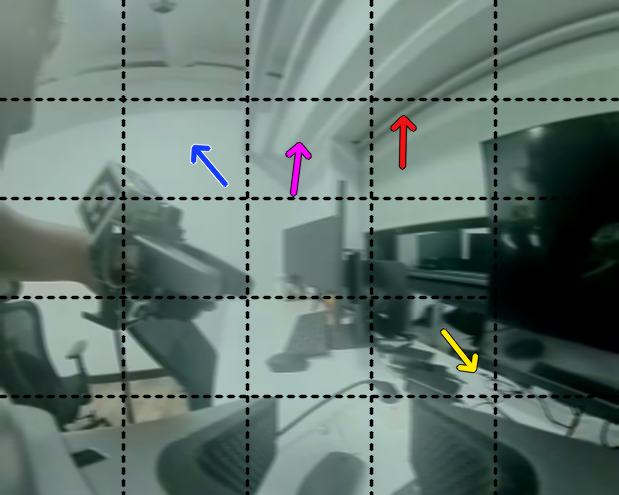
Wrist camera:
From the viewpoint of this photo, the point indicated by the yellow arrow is 14.3 inches away.
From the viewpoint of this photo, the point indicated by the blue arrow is 76.3 inches away.
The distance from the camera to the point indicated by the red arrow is 40.1 inches.
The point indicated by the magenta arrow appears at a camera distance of 76.0 inches.
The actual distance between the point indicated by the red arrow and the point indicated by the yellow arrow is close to 46.1 inches.
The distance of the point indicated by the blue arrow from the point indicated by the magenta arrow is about 38.6 inches.
